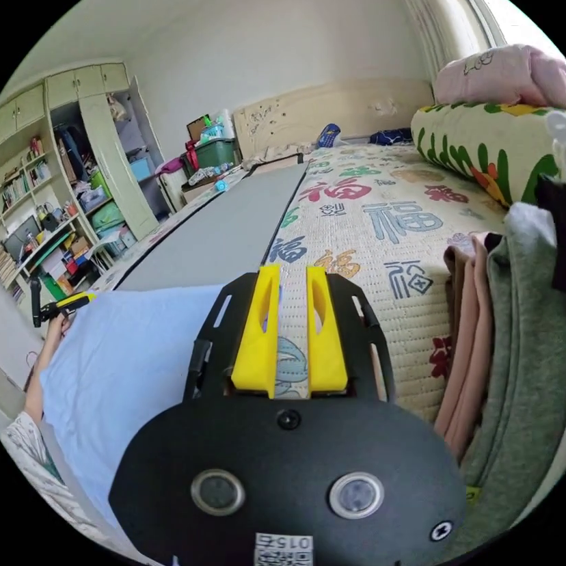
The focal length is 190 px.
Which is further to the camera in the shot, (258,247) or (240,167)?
(240,167)

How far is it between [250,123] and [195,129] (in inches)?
32.20

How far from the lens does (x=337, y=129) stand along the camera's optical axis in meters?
1.600

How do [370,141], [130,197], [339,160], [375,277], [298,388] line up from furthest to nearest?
[130,197]
[370,141]
[339,160]
[375,277]
[298,388]

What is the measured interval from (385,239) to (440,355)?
239mm

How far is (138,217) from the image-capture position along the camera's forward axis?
233.1 centimetres

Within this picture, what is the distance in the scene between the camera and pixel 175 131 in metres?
1.979

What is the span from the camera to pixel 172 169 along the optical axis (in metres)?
2.001

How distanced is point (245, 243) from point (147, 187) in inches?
132.45

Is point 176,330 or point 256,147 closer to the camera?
point 176,330

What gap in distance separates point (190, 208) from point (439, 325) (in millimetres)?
1265

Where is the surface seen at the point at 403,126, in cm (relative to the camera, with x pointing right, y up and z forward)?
(133.4, 173.2, 140.5)

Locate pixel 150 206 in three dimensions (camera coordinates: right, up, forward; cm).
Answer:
(-230.4, 126.8, 269.2)

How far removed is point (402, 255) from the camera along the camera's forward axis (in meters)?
0.286

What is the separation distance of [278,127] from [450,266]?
238.3 cm

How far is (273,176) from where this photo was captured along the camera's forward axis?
3.353ft

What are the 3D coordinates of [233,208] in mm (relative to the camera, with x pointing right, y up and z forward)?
(-196, 289, 695)

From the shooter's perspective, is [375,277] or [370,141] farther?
[370,141]

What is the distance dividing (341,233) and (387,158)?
892 mm

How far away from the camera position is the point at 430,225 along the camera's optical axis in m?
0.320

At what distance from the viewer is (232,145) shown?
2012 millimetres

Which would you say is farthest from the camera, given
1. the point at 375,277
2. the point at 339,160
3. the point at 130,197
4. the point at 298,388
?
the point at 130,197

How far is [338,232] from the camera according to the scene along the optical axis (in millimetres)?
390
